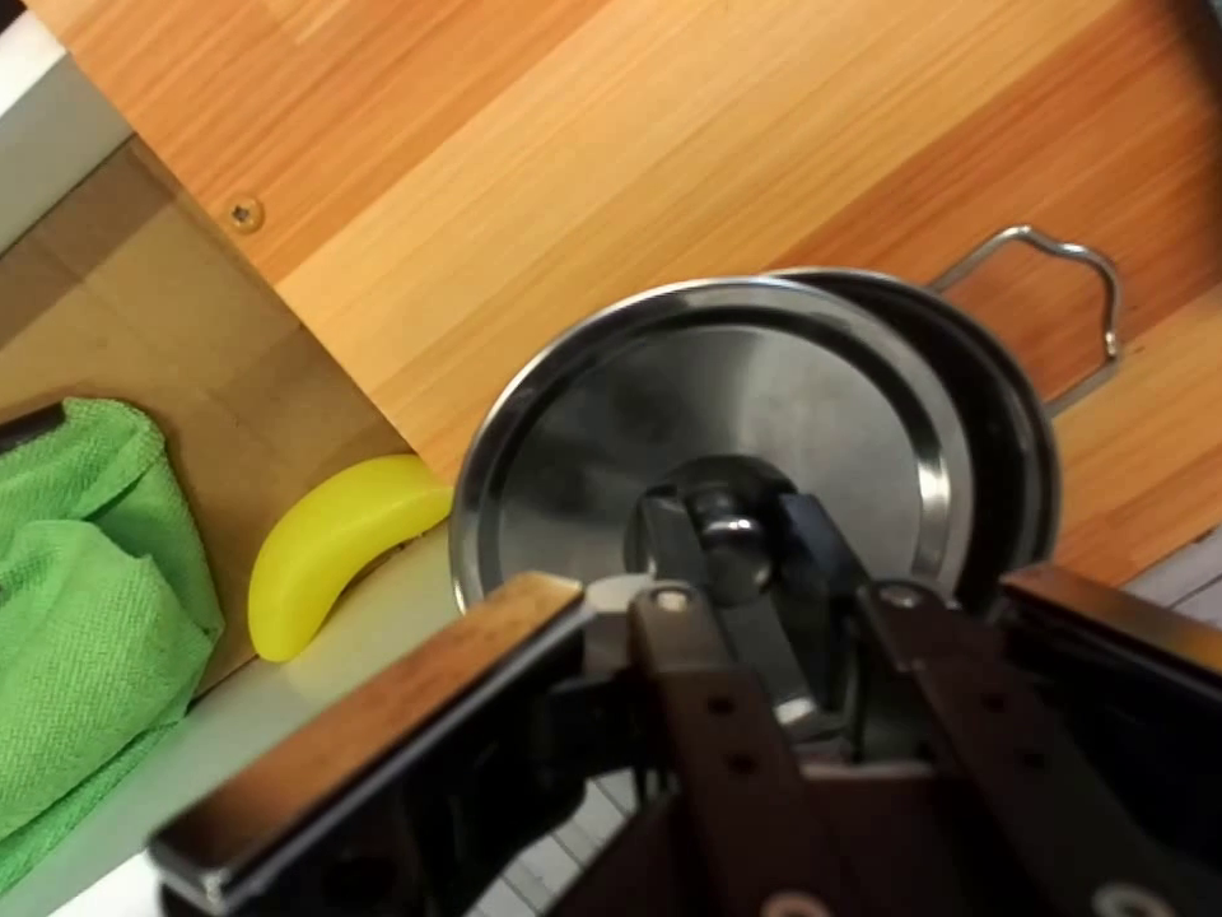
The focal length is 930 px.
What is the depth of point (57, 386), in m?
0.290
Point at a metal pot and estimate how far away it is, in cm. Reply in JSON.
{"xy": [1031, 447], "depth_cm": 16.9}
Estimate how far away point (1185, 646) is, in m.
0.108
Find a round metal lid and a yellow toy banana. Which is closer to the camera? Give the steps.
Round metal lid: pixel (586, 447), depth ≈ 17.7 cm
Yellow toy banana: pixel (331, 548), depth ≈ 29.5 cm
Comparison: 17.7 < 29.5
Answer: round metal lid
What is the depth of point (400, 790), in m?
0.094
